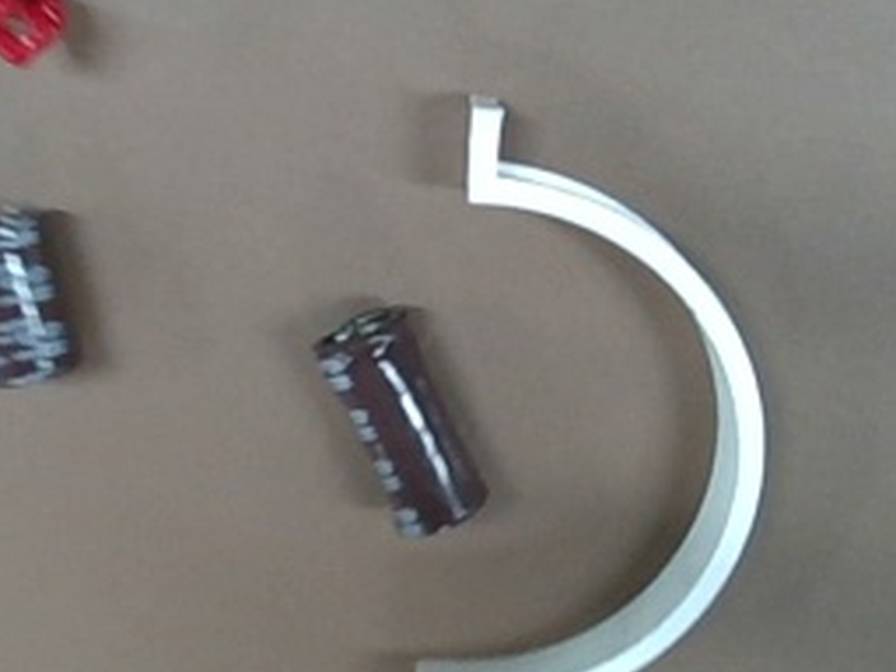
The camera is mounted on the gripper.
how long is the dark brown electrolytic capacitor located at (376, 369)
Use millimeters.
65 mm.

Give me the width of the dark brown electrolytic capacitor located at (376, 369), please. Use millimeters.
25 mm.

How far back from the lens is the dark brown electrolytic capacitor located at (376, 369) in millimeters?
385 mm.

